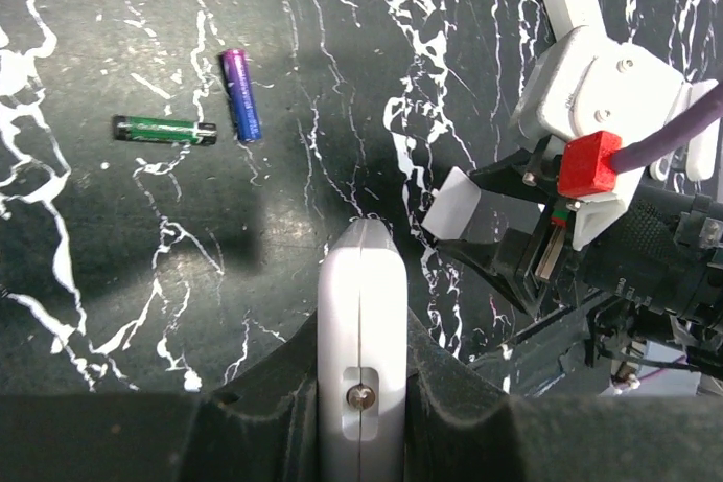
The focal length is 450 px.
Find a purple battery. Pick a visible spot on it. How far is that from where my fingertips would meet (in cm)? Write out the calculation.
Where the fingertips would meet: pixel (365, 309), depth ≈ 14.9 cm
Purple battery: pixel (241, 94), depth ≈ 21.7 cm
Forward = object depth - fingertip depth = 21.7 - 14.9 = 6.8 cm
Right of the fingertips ≈ -6.1 cm
Down from the fingertips ≈ -9.5 cm
Straight-line distance = sqrt(forward^2 + right^2 + down^2) = sqrt(6.8^2 + (-6.1)^2 + (-9.5)^2) = 13.2 cm
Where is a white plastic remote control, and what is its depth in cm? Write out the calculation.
Location: (360, 294)
Edges: (317, 360), (407, 361)
Apparent size = sqrt((407 - 317)^2 + (361 - 360)^2) = 90 px
Real size ≈ 1.7 cm
Depth = focal length * real size / apparent size = 450 * 1.7 / 90 = 8.5 cm
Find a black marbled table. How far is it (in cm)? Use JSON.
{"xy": [63, 315], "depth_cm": 20.0}
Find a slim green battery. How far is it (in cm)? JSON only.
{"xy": [164, 130], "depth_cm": 20.0}
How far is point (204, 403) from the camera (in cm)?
4.1
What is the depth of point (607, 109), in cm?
15.1
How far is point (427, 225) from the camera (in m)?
0.311
